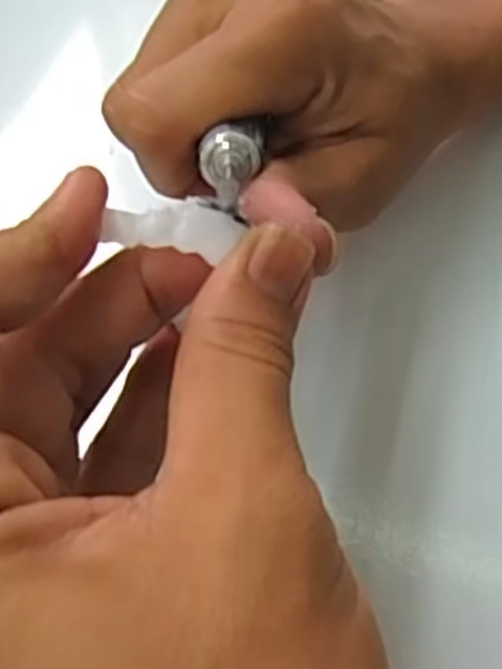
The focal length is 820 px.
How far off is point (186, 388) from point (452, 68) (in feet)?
0.53

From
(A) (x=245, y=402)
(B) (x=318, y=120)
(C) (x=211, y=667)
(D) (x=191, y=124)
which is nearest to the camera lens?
(C) (x=211, y=667)

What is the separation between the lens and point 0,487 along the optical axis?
0.14 metres

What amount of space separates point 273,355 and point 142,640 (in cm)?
5.7

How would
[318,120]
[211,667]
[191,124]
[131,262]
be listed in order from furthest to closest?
[318,120] > [191,124] > [131,262] > [211,667]

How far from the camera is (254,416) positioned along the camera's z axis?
149 millimetres

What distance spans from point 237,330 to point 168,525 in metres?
0.04

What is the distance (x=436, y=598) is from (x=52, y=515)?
124 mm

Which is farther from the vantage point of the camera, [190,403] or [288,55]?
[288,55]

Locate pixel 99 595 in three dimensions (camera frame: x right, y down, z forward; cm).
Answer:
(-2.3, 3.9, 12.8)

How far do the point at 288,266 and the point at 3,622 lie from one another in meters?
0.09

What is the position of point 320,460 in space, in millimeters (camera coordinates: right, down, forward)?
(20, 36, 244)

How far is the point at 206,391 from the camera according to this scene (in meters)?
0.15

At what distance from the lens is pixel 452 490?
242 mm

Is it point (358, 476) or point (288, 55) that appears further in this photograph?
point (358, 476)

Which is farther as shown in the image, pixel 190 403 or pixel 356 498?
pixel 356 498

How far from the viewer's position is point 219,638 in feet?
0.42

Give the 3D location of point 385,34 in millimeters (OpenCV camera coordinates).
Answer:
(39, -86, 227)

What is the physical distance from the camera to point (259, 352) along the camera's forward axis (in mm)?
159

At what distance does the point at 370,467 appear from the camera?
243mm

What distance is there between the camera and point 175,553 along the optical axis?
5.21 inches

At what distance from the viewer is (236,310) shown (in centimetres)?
16.4
